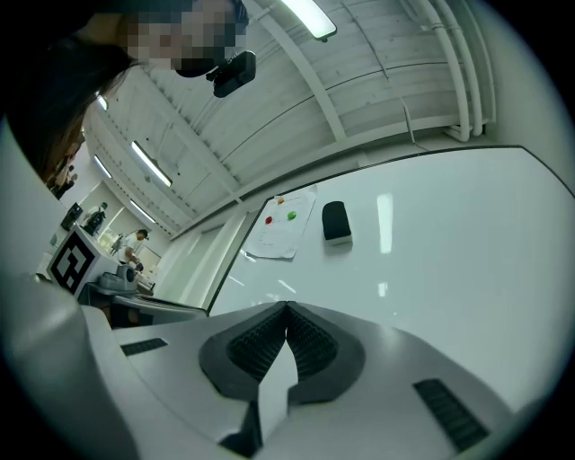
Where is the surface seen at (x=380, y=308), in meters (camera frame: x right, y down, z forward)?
(0.131, 0.106, 0.155)

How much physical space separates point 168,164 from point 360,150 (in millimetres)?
3377

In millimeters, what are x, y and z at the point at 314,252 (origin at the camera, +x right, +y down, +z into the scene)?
(57, 41, 291)

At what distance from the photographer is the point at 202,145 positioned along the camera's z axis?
161.7 centimetres

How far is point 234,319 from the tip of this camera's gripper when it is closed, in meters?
0.040

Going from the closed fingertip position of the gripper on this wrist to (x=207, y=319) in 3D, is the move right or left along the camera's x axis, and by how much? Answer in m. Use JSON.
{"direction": "left", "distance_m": 0.044}

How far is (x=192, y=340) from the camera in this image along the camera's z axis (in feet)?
0.150

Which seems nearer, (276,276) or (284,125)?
(276,276)

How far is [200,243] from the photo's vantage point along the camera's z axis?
284.3cm

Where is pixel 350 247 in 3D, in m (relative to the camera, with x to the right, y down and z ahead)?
(0.123, 0.027, 0.249)

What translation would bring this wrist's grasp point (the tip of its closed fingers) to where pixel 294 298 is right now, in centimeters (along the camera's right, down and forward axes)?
(1.9, 7.0, 13.5)

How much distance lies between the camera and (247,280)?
0.342 metres

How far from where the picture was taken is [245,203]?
2050 millimetres

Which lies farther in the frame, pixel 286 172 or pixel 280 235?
pixel 286 172

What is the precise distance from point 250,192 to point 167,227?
4.571m

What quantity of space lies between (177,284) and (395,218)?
3255mm

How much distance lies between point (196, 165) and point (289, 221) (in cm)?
254.0

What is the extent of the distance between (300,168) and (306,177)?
23.8cm

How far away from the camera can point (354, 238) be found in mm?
257

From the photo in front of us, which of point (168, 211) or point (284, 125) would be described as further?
point (168, 211)

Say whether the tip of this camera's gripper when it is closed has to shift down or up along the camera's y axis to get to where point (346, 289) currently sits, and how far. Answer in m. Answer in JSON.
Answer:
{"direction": "down", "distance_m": 0.039}

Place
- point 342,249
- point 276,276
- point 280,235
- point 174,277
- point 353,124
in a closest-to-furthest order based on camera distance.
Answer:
point 342,249
point 276,276
point 280,235
point 353,124
point 174,277

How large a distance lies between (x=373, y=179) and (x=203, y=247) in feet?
9.846

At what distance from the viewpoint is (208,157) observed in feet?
5.630

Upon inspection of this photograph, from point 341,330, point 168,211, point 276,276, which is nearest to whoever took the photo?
point 341,330

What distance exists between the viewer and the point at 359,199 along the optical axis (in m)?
0.318

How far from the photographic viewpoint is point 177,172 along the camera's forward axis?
2.181 meters
